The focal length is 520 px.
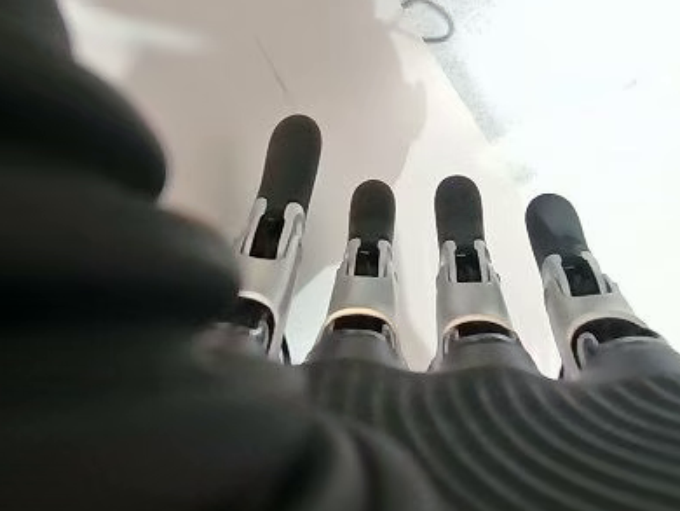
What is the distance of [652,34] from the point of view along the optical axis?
459 millimetres

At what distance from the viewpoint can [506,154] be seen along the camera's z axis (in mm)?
538

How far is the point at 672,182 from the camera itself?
508 mm

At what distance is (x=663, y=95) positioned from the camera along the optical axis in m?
0.478

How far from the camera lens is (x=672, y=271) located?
21.36 inches

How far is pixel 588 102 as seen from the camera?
498 millimetres

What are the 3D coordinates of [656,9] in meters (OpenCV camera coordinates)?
(0.296, -0.230, 0.451)

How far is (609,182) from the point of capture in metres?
0.523

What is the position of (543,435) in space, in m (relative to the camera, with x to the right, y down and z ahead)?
(0.024, 0.021, 0.063)

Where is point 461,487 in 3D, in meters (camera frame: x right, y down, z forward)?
(0.013, 0.025, 0.058)

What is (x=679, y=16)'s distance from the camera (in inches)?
17.63

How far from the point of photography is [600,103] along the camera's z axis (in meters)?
0.496
